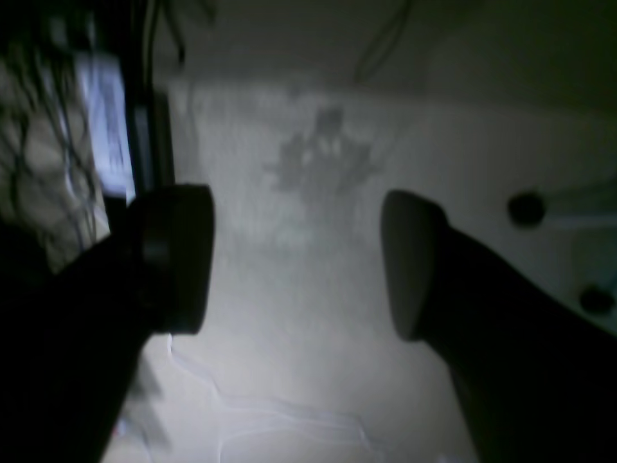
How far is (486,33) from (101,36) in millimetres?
505

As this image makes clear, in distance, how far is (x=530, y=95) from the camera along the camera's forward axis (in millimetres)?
551

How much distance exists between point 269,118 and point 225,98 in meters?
0.068

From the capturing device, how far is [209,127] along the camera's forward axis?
51.6cm

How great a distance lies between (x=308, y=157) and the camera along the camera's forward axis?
0.557 meters

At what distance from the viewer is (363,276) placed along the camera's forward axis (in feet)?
2.191

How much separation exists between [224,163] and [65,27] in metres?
0.253

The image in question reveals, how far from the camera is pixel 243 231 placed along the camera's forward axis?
0.604 m

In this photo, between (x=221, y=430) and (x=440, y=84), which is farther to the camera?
(x=221, y=430)

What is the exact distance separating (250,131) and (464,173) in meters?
0.362

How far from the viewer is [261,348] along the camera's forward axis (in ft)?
2.277

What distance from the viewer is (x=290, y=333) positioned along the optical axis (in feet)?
2.260

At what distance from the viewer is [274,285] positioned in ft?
2.142

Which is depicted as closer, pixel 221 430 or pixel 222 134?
pixel 222 134

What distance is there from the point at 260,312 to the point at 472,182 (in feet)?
1.450

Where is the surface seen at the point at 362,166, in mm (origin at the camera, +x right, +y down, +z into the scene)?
(86, -104, 575)

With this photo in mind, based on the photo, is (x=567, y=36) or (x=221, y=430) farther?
(x=221, y=430)

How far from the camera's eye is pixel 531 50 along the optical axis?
1.700ft

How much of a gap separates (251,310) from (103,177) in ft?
1.122

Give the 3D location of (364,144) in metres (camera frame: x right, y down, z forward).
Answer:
(0.086, -0.136, 0.557)

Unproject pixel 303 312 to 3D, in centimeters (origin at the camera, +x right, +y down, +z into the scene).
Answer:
(-1.0, 15.5, 67.6)
